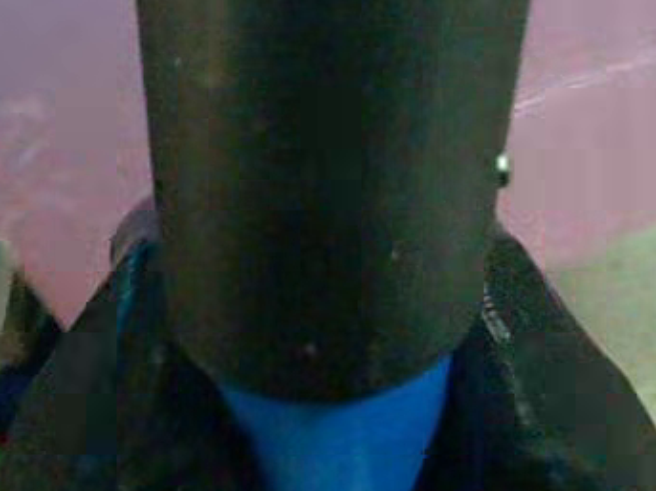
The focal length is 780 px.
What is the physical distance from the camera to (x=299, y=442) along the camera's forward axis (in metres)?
0.062

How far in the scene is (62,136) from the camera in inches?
14.88

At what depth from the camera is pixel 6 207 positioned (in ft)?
1.302

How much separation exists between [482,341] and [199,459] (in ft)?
0.083

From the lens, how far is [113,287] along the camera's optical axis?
0.219ft

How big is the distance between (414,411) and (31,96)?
34.7cm

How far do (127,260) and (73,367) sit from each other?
0.011 meters

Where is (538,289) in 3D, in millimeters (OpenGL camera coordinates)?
(18, -4, -71)

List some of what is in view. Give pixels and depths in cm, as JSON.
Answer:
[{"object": "blue handle", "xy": [329, 484], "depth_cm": 6.5}]

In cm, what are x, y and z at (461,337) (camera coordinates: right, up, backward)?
(1.0, -0.7, -6.3)

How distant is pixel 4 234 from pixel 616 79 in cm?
34.7

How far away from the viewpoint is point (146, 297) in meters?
0.065

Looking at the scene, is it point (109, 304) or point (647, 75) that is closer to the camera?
point (109, 304)

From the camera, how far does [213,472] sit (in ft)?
0.202

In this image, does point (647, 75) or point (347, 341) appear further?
point (647, 75)

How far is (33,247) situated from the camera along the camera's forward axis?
0.415 m

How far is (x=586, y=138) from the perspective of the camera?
1.477 feet
